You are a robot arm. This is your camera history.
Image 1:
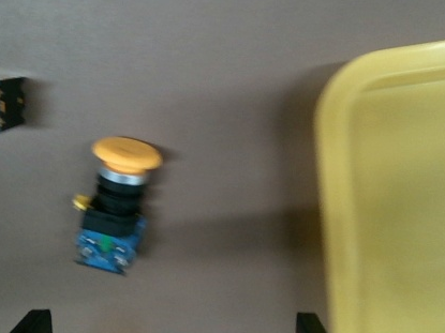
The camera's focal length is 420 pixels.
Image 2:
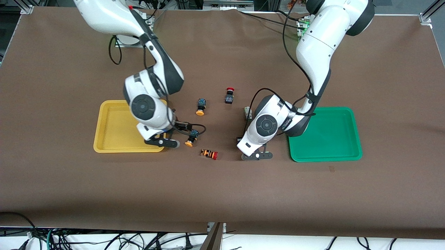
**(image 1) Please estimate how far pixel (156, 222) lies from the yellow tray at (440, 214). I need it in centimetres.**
It comes to 18.1 centimetres.

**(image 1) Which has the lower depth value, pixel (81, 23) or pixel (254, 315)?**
Pixel (81, 23) is closer to the camera.

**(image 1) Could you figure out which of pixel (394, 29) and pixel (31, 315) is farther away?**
Pixel (394, 29) is the more distant one.

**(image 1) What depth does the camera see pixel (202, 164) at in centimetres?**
It's roughly 25.8 centimetres from the lens.

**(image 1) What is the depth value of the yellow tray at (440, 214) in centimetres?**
About 26.7 centimetres from the camera.

